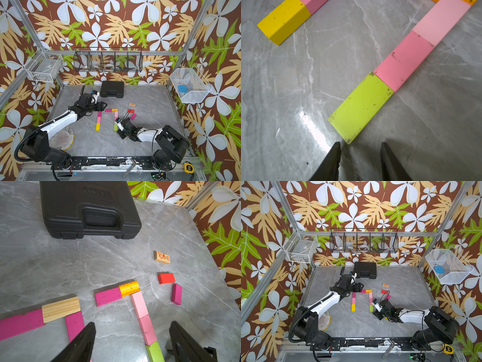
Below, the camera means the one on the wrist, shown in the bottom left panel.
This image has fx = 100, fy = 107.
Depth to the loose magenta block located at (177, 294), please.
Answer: 0.34 metres
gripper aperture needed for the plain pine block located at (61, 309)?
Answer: 0.03 metres
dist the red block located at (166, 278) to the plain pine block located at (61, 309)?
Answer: 0.29 metres
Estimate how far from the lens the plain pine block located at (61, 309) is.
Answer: 0.19 metres
